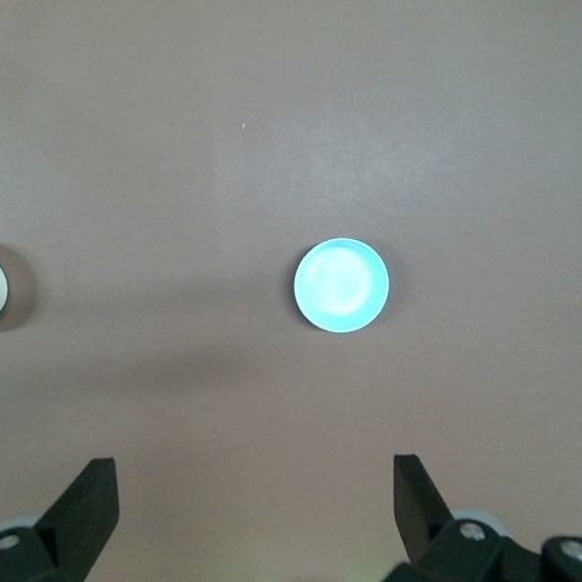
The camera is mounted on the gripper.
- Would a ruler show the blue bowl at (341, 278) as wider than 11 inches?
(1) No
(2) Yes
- 1
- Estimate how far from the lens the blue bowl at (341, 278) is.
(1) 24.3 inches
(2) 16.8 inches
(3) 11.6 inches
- 1
